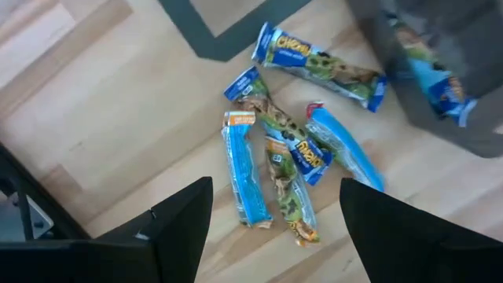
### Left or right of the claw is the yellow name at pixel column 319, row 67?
Right.

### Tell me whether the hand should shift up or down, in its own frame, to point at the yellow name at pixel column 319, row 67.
Up.

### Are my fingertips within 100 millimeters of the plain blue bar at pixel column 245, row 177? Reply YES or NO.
NO.

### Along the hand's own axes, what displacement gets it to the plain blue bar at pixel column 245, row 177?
Left by 0.019 meters, then down by 0.064 meters, then forward by 0.135 meters.

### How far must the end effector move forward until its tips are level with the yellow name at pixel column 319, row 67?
0.150 meters.

